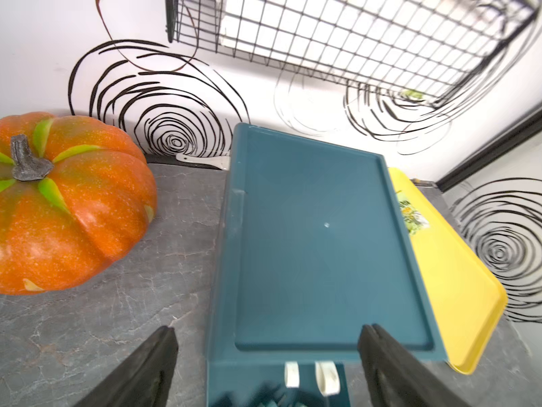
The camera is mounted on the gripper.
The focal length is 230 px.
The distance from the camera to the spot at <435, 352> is 0.183 meters.
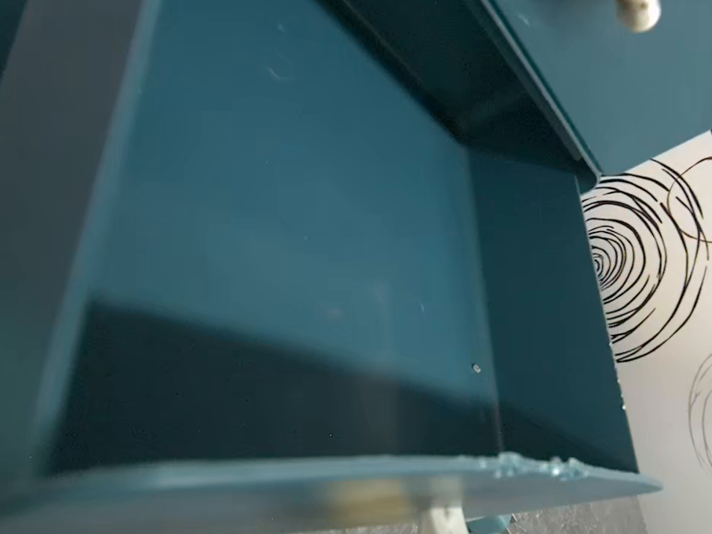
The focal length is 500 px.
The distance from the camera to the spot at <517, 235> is 0.235 meters.
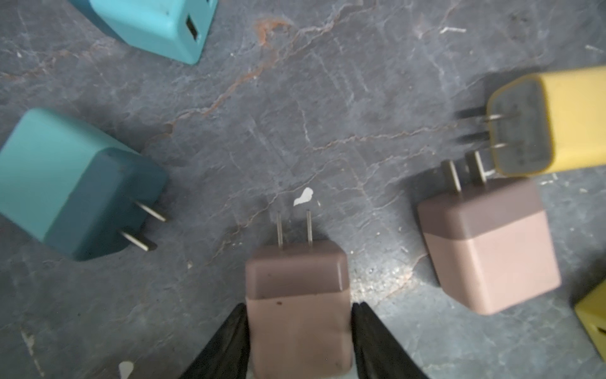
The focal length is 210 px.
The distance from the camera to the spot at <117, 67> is 0.105 meters.
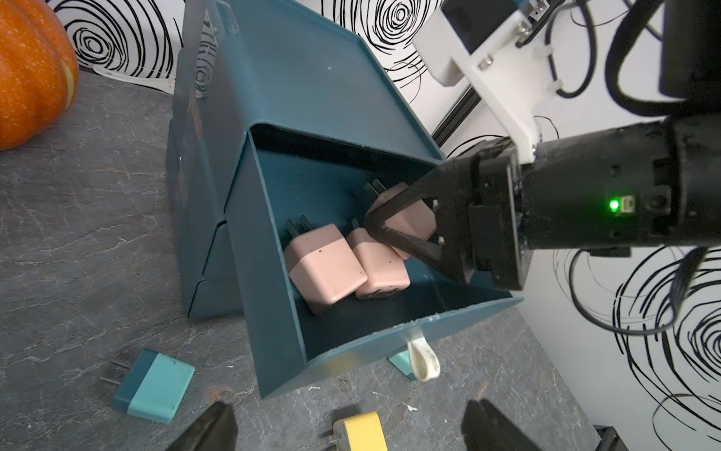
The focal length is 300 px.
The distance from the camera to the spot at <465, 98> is 0.824 meters.
